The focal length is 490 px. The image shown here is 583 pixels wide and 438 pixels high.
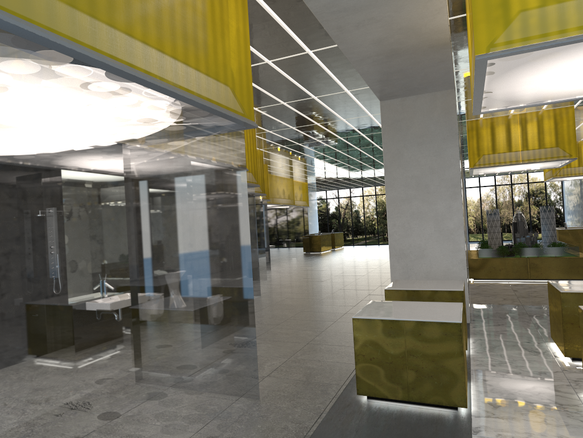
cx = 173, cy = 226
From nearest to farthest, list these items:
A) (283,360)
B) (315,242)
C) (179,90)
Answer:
(179,90) → (283,360) → (315,242)

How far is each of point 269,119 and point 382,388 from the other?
35.8 ft

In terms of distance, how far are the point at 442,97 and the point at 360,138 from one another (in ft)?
29.9

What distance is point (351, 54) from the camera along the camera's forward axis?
850cm

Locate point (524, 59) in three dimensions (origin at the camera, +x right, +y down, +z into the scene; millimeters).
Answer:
(3926, -1865, 5422)

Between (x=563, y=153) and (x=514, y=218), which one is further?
(x=514, y=218)

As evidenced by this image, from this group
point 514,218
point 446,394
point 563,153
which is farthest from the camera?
point 514,218

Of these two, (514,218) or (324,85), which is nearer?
(324,85)

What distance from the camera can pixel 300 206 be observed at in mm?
38488

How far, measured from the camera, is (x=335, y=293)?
16859mm

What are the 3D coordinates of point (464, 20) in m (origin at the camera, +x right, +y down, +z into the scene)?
(5.18, -3.65, 8.62)

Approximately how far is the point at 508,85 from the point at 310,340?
5909 millimetres

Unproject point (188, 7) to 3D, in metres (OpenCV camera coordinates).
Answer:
(0.18, -2.43, 5.42)

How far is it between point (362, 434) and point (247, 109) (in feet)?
14.2

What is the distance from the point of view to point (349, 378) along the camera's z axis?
24.9 feet

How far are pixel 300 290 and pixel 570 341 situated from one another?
10.5 meters

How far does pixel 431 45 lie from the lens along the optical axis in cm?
829

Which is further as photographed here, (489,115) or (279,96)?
(489,115)

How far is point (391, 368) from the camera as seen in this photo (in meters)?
6.35

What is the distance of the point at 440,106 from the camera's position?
11.3 metres

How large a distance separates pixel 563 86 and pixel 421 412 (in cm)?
489

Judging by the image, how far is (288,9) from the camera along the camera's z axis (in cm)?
781

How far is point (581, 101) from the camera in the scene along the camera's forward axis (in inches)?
616
